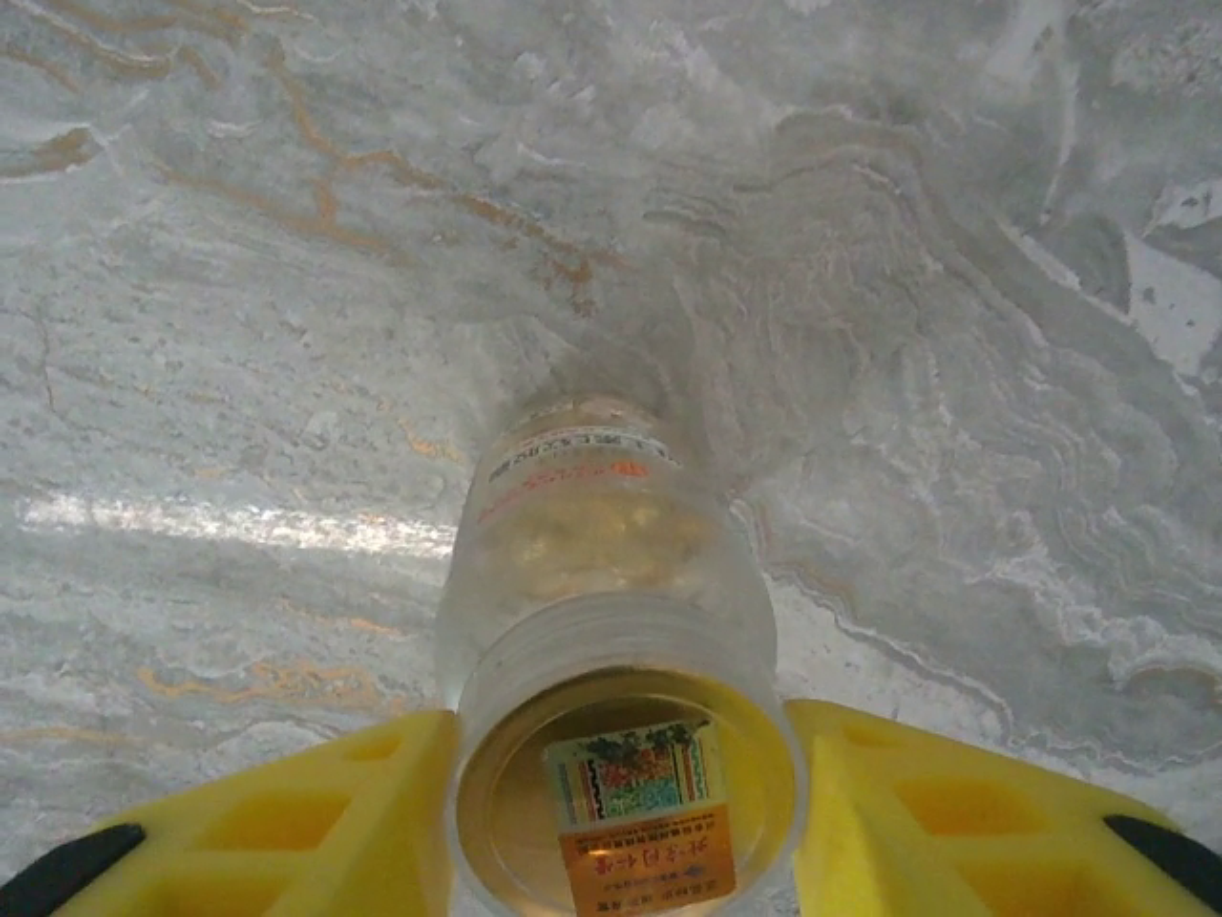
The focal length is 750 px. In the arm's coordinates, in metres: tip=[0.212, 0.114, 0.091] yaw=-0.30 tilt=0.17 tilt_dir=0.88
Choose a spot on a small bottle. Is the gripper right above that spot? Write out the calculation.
Small bottle: pixel (631, 778)
Where the gripper would land: (622, 741)
Offset right in the picture ≈ 0.001 m
Offset up in the picture ≈ 0.004 m
Picture right, in the arm's axes = (cos(yaw), sin(yaw)) = (cos(-0.30), sin(-0.30)) = (0.955, -0.296)
Picture up, in the arm's axes = (-sin(yaw), cos(yaw)) = (0.296, 0.955)
Move = offset right × picture right + offset up × picture up = 0.001 × (0.955, -0.296) + 0.004 × (0.296, 0.955) = (0.002, 0.004) m
Target = tip + move = (0.212, 0.114) + (0.002, 0.004) = (0.214, 0.118) m
Length of the move = √(0.002² + 0.004²) = 0.004 m
Lined up (within 0.02 m)? 0.004 < 0.02, so yes
